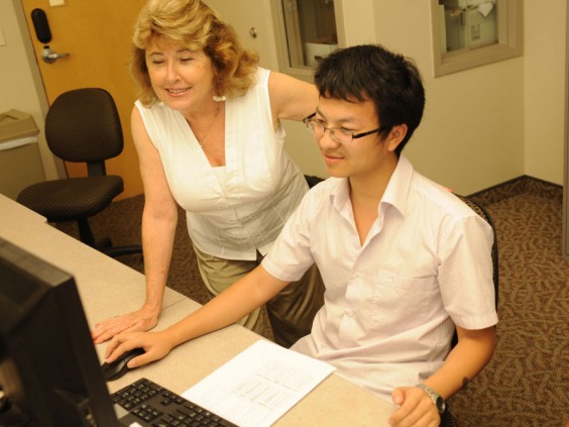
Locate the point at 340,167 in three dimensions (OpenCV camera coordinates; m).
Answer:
(0.11, -0.09, 1.34)

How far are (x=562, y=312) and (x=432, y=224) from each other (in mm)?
1611

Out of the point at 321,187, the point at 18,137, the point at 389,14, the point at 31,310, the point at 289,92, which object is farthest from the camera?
the point at 18,137

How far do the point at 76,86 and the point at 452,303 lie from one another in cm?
376

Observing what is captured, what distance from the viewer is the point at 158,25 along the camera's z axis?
155cm

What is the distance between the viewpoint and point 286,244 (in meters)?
1.55

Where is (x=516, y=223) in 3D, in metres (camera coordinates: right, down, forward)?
(1.22, 0.05, 3.45)

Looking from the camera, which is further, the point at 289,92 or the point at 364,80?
the point at 289,92

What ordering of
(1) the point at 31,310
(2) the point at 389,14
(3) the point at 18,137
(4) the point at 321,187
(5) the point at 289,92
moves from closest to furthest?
(1) the point at 31,310 → (4) the point at 321,187 → (5) the point at 289,92 → (2) the point at 389,14 → (3) the point at 18,137

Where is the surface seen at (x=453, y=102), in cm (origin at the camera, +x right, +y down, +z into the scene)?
(88, -58, 341)

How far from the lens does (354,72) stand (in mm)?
1285

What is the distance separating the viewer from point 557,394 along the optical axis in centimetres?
218

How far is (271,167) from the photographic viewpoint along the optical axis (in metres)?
1.79

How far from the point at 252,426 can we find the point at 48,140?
2.87m

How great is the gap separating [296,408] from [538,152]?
295cm

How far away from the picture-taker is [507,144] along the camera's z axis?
3687 mm

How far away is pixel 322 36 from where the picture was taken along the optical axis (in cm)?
368

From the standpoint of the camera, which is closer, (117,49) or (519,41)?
(519,41)

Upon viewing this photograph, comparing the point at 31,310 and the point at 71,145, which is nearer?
the point at 31,310

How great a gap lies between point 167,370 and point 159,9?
0.82 metres

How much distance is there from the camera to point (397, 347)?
1.37m

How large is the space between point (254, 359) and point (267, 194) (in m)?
0.60

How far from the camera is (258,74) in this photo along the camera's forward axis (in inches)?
70.0
